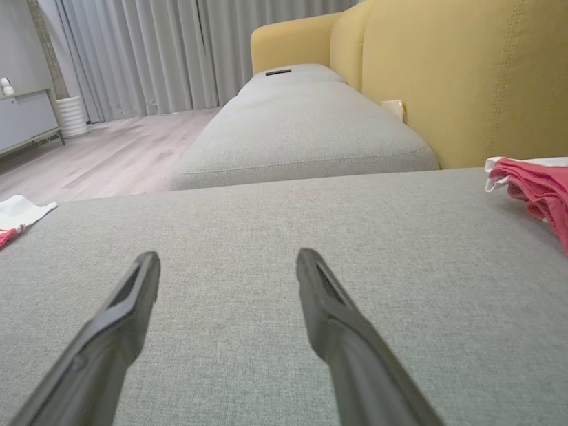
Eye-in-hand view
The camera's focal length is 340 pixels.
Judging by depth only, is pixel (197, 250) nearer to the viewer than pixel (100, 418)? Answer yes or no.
No.
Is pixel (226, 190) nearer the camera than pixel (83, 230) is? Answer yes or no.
No.
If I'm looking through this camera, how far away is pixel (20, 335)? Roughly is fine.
23 centimeters.
